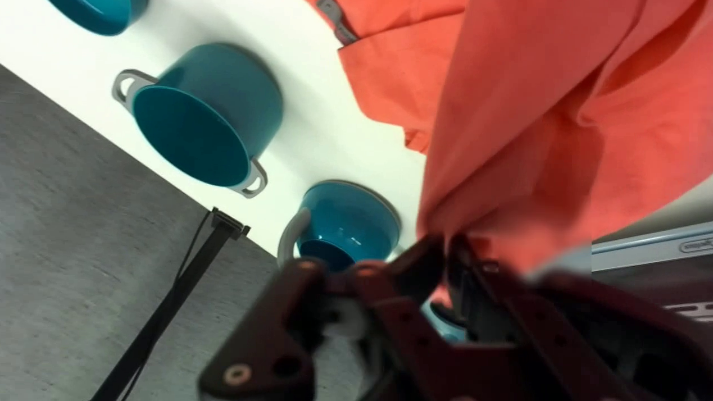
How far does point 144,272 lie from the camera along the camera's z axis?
0.97 metres

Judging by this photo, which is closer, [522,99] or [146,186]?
[522,99]

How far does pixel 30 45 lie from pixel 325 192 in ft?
1.26

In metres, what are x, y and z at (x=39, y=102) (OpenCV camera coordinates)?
(-0.670, -0.207, 0.874)

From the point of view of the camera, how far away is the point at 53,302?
0.85 meters

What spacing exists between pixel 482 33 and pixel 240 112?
234 millimetres

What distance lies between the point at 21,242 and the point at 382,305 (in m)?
0.99

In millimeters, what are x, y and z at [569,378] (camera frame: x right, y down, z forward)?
(39, 33, 76)

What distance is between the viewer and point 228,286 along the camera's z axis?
3.587 ft

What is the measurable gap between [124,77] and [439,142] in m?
0.29

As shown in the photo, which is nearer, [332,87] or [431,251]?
[431,251]

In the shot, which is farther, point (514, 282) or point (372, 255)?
point (372, 255)

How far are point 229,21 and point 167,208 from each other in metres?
0.78

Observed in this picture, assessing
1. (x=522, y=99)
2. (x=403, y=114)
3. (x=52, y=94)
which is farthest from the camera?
(x=52, y=94)

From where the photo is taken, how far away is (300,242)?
18.21 inches

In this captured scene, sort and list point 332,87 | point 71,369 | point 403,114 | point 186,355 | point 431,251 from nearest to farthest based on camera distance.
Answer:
1. point 431,251
2. point 403,114
3. point 332,87
4. point 71,369
5. point 186,355

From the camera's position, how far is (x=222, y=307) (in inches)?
42.31

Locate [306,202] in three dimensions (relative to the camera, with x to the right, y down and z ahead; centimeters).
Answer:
(-5.8, 0.2, 47.7)

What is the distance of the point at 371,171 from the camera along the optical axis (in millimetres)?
433

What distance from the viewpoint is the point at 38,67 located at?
50.8 cm

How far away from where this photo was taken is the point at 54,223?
869 millimetres

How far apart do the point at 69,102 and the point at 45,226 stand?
45.2cm

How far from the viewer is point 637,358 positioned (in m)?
0.10
